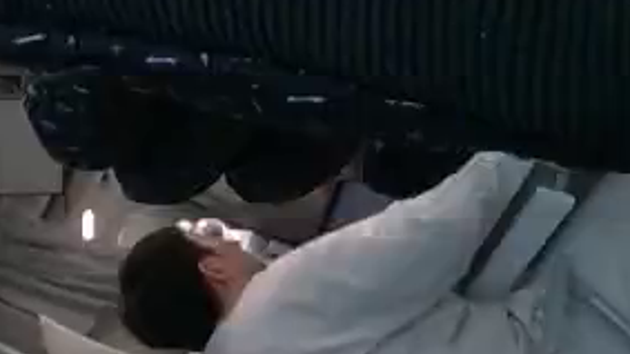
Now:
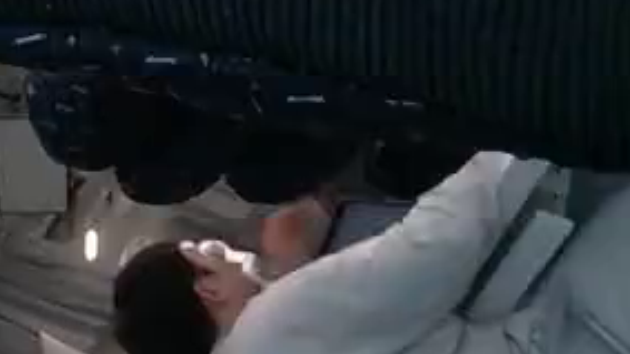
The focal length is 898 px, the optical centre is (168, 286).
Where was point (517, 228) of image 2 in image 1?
[517, 205]
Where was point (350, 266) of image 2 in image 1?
[349, 244]
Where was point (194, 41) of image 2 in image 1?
on the gripper
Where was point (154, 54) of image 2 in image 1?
on the gripper
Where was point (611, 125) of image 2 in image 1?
on the gripper
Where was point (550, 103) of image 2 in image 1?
on the gripper
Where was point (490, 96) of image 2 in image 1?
on the gripper
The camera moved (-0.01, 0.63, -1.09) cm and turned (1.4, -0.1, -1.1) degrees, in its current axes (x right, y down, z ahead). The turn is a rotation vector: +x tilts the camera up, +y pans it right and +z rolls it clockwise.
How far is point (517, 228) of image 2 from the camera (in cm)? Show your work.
Match in image 1: (517, 205)
Lens distortion: small
Corrected for the turn = (517, 205) rotated by (-1.4, 0.1, 1.1) degrees = (519, 234)
Shift in y = 234 - 228 = 6 px, too small to triangulate
Estimated depth ~ 97.5 cm
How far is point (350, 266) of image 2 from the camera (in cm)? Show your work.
Match in image 1: (349, 244)
Lens distortion: small
Corrected for the turn = (349, 244) rotated by (-1.4, 0.1, 1.1) degrees = (351, 269)
Shift in y = 269 - 266 = 3 px, too small to triangulate
Estimated depth ~ 101.5 cm
